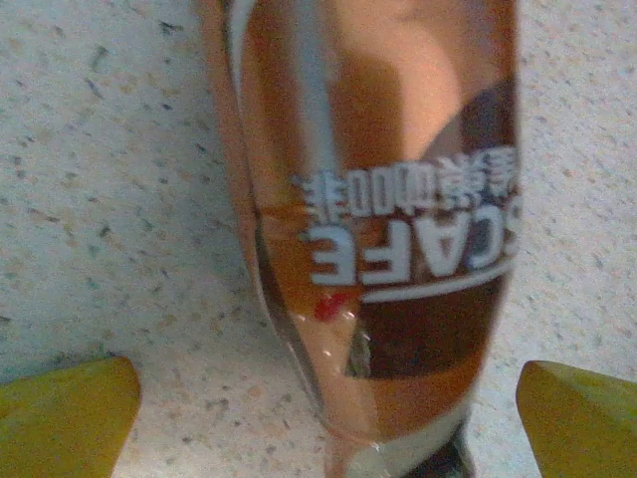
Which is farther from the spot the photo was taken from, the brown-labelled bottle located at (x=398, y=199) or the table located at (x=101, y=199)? the table
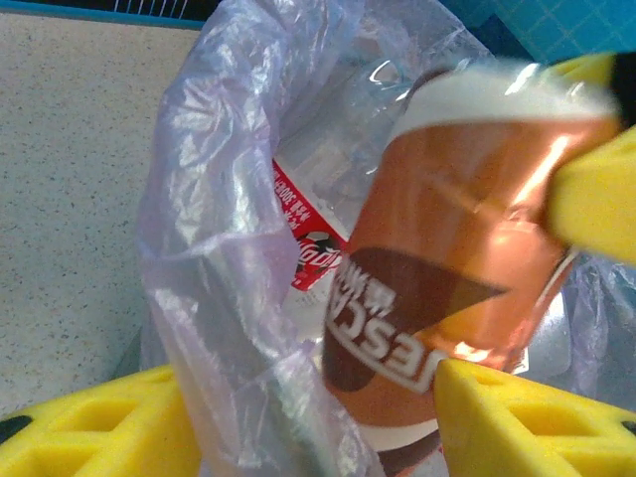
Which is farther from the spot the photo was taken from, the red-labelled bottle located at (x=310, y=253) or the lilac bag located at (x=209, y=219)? the red-labelled bottle
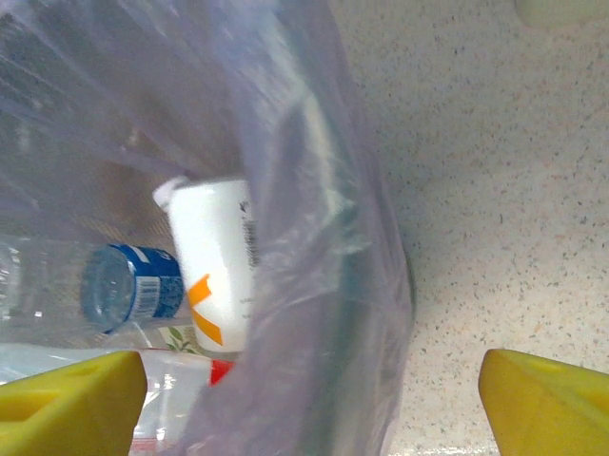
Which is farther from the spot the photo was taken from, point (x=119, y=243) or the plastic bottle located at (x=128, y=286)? point (x=119, y=243)
